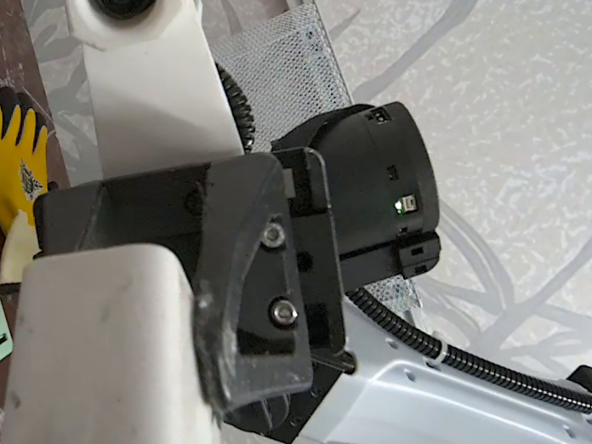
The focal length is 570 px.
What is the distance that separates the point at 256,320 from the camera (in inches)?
6.65

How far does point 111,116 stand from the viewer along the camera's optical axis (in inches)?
7.25

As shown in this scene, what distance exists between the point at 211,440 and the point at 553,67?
0.795 m

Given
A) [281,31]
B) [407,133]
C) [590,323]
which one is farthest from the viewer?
[590,323]

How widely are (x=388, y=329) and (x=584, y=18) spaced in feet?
1.973

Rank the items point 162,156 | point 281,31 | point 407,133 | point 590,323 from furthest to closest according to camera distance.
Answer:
point 590,323
point 281,31
point 407,133
point 162,156

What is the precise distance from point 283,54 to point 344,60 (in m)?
0.094

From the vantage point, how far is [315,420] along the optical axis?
314 millimetres

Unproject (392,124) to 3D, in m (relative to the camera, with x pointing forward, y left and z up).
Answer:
(0.270, -0.037, 0.039)

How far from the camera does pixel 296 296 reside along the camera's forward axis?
17.4 centimetres

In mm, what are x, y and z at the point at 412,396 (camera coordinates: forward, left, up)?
(329, -52, -83)

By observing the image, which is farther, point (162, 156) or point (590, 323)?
point (590, 323)

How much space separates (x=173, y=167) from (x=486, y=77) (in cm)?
69.5

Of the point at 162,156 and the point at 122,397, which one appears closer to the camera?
the point at 122,397

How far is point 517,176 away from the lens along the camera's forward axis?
0.808m

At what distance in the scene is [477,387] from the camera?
14.16 inches

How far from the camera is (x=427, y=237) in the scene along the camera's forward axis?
281 mm

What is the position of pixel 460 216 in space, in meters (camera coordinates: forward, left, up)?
(0.807, -0.184, 0.008)

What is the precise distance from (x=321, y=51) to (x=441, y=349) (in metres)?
0.464

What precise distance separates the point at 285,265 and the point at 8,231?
16.95 inches

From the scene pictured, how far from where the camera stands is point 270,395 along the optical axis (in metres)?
0.144

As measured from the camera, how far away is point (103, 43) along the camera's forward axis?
15.9cm
